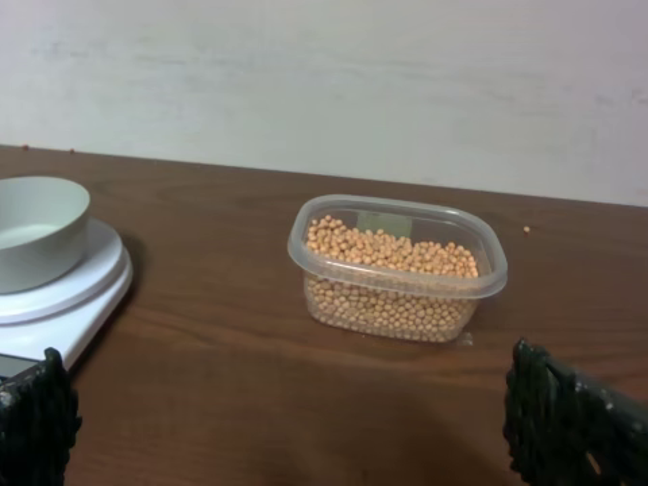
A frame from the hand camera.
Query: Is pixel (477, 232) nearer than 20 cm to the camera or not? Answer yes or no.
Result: no
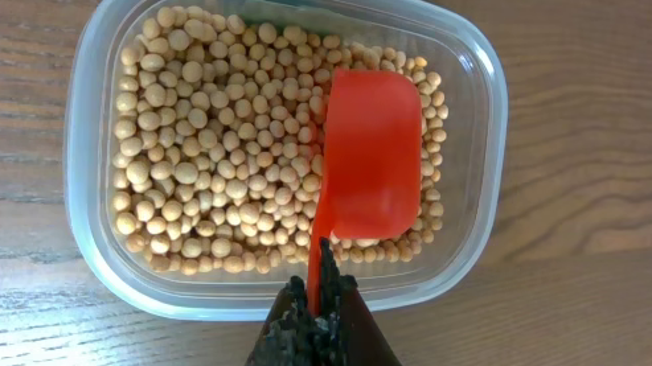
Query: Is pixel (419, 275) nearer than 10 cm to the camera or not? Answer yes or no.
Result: no
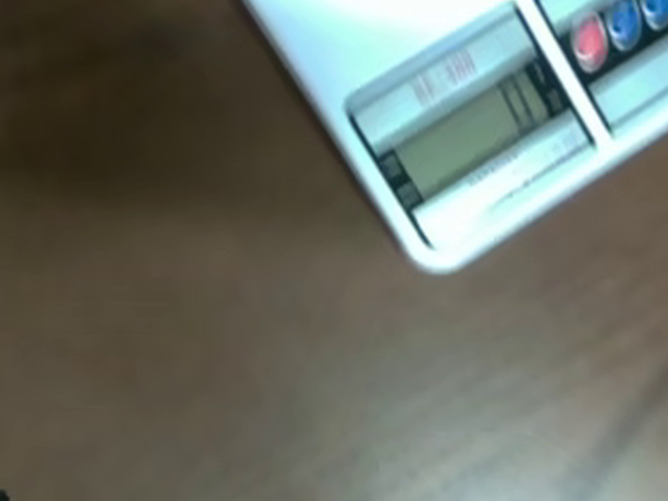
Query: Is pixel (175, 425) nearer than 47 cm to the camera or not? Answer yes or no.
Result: yes
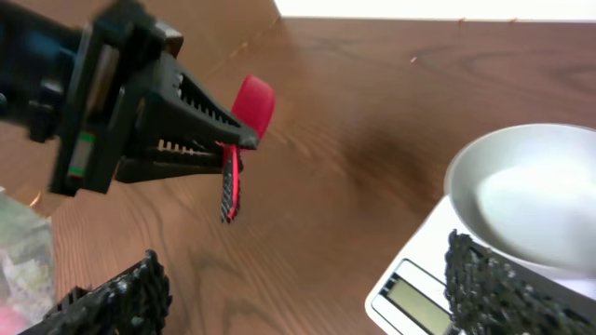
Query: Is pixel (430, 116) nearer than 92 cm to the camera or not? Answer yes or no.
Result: yes
